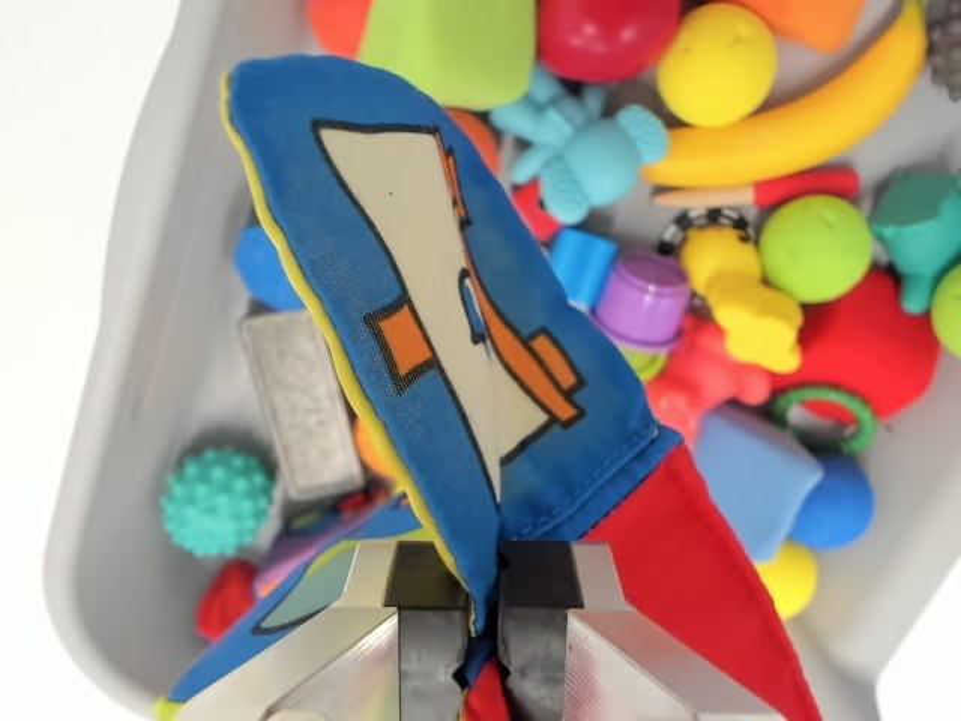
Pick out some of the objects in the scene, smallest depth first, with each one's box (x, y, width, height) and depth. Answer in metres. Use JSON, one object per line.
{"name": "yellow ball", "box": [656, 3, 122, 123], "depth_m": 0.400}
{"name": "light blue rubber toy", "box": [491, 66, 177, 159], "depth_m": 0.413}
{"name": "yellow toy banana", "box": [643, 0, 283, 188], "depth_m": 0.425}
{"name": "green ball", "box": [760, 195, 112, 108], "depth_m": 0.427}
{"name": "blue ball", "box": [234, 225, 69, 86], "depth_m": 0.428}
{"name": "purple plastic cup", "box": [595, 251, 96, 100], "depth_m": 0.430}
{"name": "gray plastic bin", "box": [45, 0, 916, 721], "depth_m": 0.439}
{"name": "yellow ball", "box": [679, 225, 84, 71], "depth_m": 0.447}
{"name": "teal spiky ball", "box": [161, 449, 112, 108], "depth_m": 0.468}
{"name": "blue ball", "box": [790, 455, 84, 96], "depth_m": 0.469}
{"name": "green toy ring", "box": [770, 385, 108, 70], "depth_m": 0.476}
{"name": "yellow ball", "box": [755, 542, 63, 78], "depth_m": 0.489}

